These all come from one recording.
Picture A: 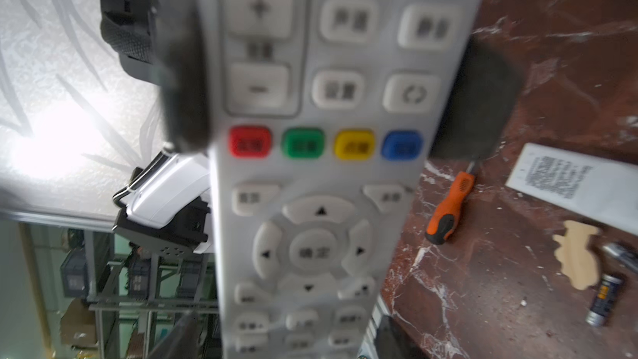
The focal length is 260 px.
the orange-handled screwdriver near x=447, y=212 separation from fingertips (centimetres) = 34.4
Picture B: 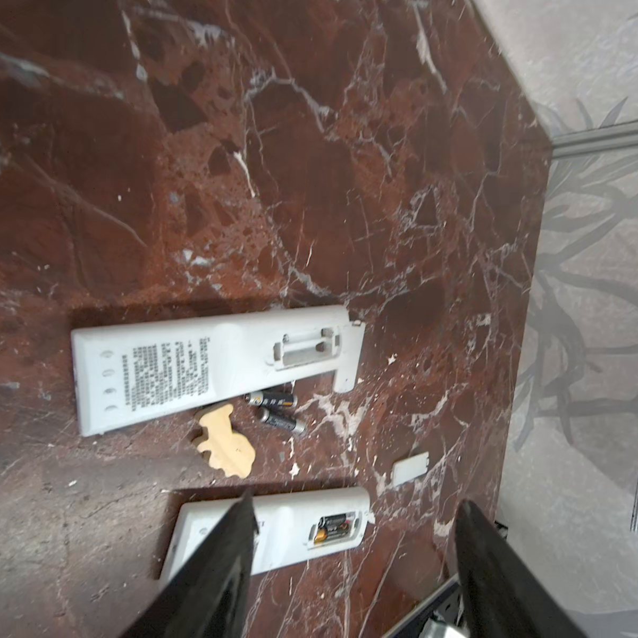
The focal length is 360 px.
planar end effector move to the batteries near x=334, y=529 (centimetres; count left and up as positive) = 1.5, -20.4
